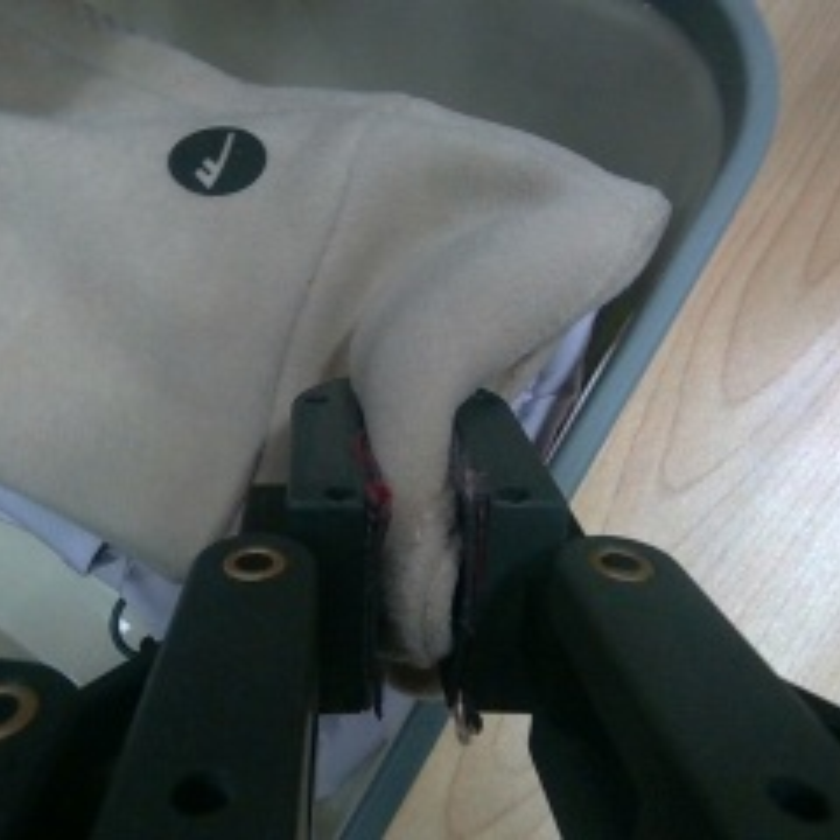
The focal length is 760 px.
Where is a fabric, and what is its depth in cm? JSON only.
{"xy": [47, 257], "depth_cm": 12.1}
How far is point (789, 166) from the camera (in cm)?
20.2
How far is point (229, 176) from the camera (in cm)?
12.5
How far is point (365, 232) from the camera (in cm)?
11.5
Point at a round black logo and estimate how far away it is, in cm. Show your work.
Position in the image: (215, 162)
Endpoints: (169, 161), (264, 161)
Apparent size = 264 − 169 = 95 px
Physical size ≈ 1.6 cm
Distance = focal length × physical size / apparent size = 760 × 1.6 / 95 = 12.8 cm
